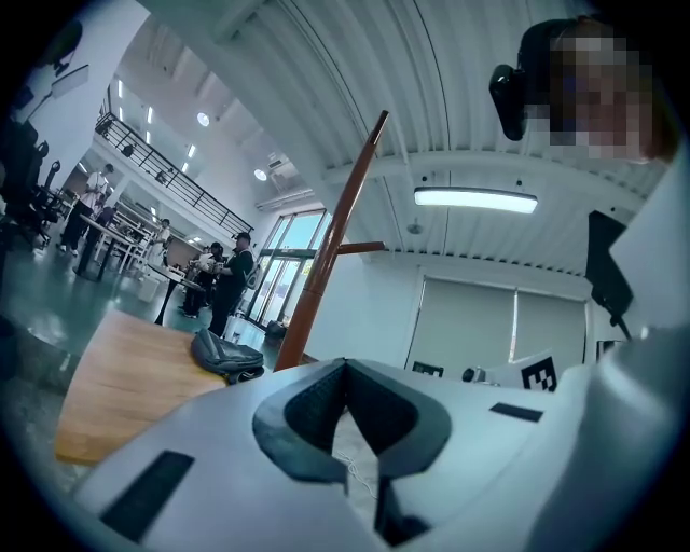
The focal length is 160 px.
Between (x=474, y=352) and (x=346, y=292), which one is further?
(x=346, y=292)

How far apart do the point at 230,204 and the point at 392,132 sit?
22.693 feet

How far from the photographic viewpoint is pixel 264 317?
4618mm

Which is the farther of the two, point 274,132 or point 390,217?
point 390,217

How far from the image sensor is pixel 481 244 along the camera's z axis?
206.9cm

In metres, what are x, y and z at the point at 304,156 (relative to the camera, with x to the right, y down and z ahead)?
(-0.458, -1.354, 1.559)

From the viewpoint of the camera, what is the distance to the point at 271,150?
15.434 ft

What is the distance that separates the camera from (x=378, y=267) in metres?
3.243

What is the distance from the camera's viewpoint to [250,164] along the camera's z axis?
5442mm

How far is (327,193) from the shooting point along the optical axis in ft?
6.426

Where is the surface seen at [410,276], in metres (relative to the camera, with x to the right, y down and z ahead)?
(1.210, -0.010, 2.920)

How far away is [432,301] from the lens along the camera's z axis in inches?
106.41

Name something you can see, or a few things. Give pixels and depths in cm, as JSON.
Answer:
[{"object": "pole", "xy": [329, 253], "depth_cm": 24.6}, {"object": "black backpack", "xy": [224, 354], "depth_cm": 76.5}]

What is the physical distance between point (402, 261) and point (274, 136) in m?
2.817

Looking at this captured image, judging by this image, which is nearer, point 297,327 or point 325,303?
point 297,327

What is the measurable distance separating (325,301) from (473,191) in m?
3.132

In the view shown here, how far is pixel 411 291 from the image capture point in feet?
9.247

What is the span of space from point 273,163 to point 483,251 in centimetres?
612.4
